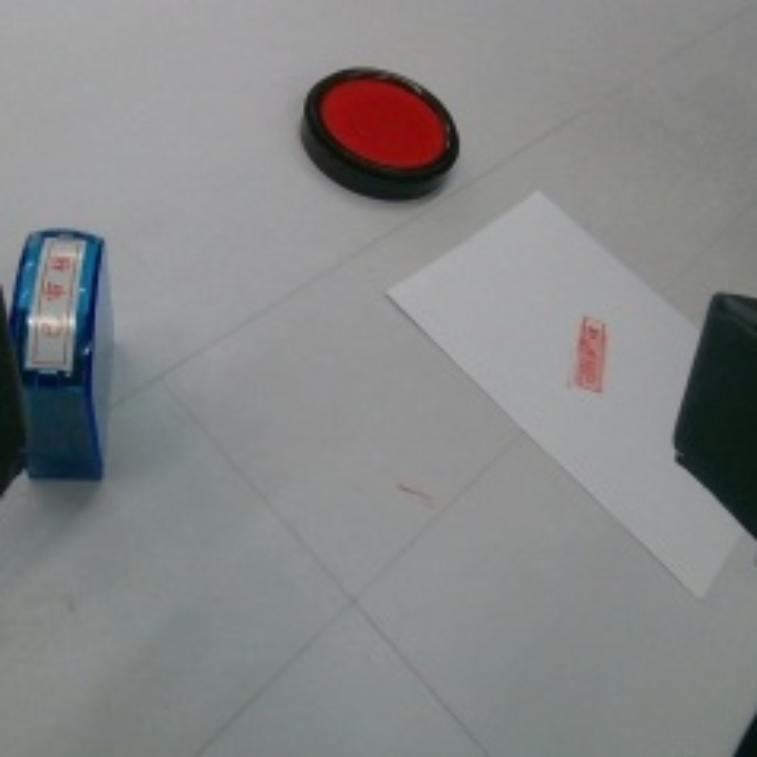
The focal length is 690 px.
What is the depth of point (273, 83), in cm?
30.7
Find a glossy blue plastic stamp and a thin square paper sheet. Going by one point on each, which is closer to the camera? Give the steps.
Glossy blue plastic stamp: at (58, 308), depth ≈ 16.0 cm
Thin square paper sheet: at (568, 340), depth ≈ 26.9 cm
Depths: 16.0 < 26.9
Closer: glossy blue plastic stamp
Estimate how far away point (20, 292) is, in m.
0.16
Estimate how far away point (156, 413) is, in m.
0.21
